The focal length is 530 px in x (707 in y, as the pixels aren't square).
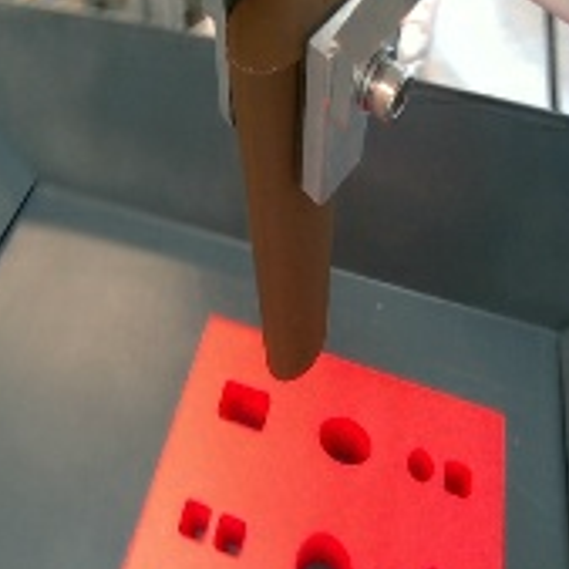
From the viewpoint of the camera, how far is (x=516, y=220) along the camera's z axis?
449 millimetres

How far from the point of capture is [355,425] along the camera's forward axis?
394mm

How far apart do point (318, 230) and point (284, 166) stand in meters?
0.03

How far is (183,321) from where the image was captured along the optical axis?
1.585 feet

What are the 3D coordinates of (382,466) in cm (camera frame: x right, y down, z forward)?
(6.8, 9.5, 37.7)

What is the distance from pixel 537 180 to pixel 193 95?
294 millimetres

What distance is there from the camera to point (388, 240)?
489 millimetres

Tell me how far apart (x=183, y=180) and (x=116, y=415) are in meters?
0.18

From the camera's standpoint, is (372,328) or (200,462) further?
(372,328)

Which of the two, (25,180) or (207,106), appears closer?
(207,106)

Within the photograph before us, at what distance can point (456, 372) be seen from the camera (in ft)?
1.54

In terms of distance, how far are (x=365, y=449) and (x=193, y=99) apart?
0.873 feet

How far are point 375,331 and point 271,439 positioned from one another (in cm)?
14.7

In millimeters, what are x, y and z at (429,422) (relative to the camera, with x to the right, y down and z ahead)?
(105, 75, 394)

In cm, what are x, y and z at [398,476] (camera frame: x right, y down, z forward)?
(7.9, 9.9, 37.4)

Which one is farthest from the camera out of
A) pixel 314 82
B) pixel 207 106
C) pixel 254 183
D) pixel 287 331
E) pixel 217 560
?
pixel 207 106

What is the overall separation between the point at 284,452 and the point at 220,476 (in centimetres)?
4.6

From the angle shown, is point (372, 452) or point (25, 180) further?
point (25, 180)

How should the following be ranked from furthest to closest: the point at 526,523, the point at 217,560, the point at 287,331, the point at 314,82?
the point at 526,523
the point at 217,560
the point at 287,331
the point at 314,82

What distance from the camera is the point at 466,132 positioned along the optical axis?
0.42 meters

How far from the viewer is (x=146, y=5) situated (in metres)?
0.48

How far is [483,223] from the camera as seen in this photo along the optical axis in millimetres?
458

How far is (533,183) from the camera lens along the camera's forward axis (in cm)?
42.9
